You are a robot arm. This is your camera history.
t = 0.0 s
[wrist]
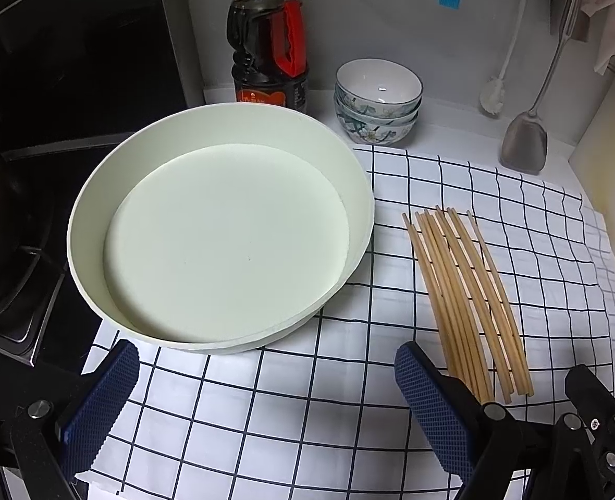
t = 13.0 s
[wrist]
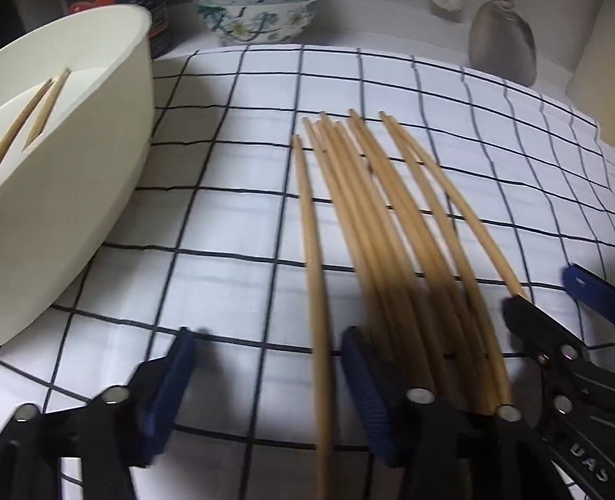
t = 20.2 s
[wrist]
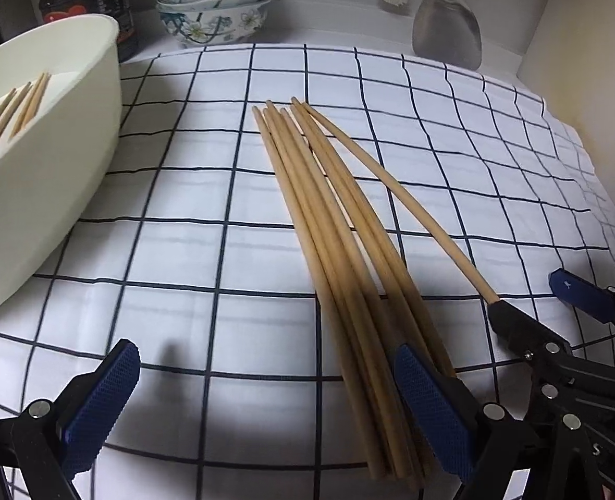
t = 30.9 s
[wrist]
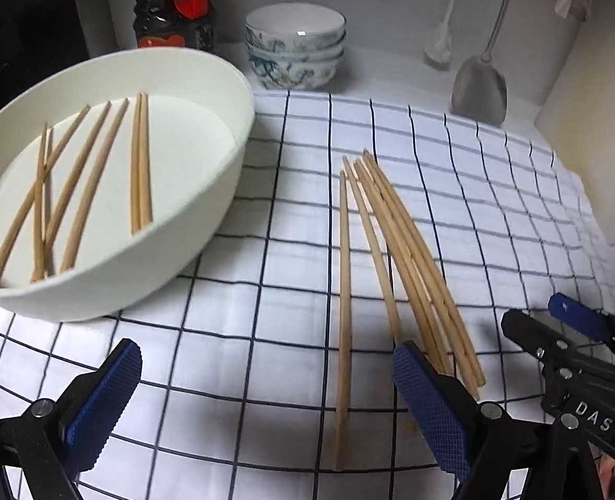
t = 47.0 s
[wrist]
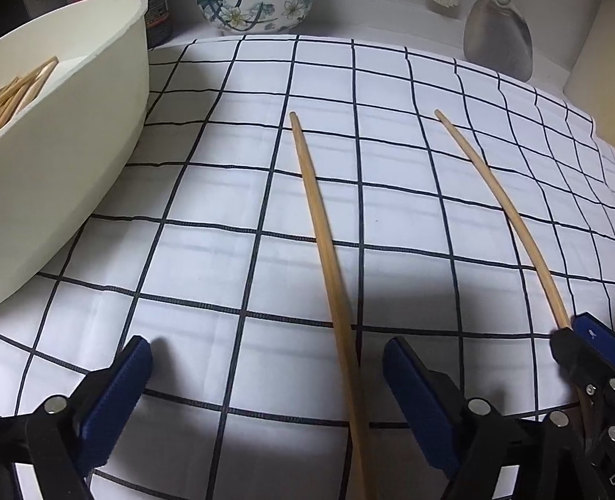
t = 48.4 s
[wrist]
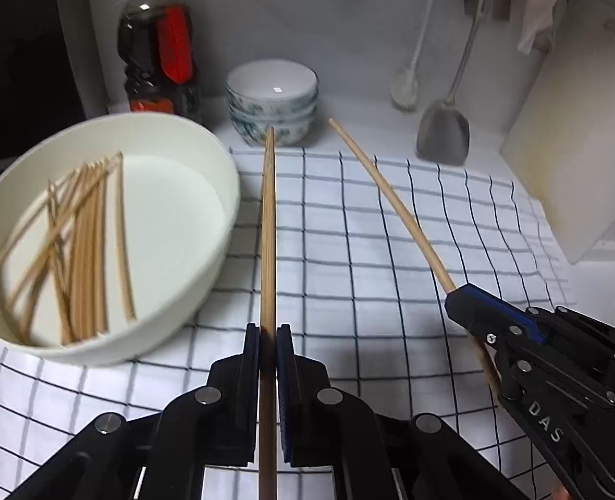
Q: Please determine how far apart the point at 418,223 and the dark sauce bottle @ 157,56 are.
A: Around 36.9 centimeters.
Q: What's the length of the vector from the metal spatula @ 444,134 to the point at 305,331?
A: Straight line: 34.2 centimeters.
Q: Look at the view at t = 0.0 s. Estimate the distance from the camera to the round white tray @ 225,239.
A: It's about 30.9 centimeters away.
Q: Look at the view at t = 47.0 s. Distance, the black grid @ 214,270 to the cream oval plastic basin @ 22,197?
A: It's about 8.6 centimeters.
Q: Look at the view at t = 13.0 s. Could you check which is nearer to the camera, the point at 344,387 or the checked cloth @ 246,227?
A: The point at 344,387, by the look of it.
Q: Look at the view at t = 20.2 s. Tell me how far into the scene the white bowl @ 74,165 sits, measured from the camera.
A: That's 12.0 centimeters.
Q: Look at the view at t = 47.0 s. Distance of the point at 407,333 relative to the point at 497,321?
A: approx 5.1 centimeters
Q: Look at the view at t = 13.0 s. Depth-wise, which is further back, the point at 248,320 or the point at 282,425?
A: Probably the point at 248,320.
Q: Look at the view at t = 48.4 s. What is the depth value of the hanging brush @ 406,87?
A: Close to 43.5 centimeters.
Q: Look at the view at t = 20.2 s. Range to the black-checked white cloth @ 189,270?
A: Approximately 14.6 centimeters.
